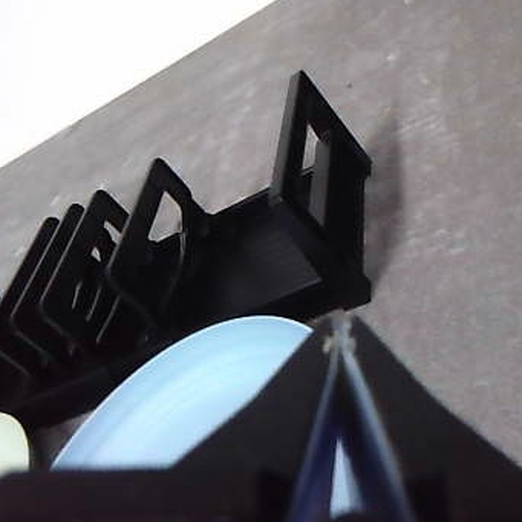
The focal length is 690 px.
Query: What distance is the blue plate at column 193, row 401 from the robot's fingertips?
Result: 23.9cm
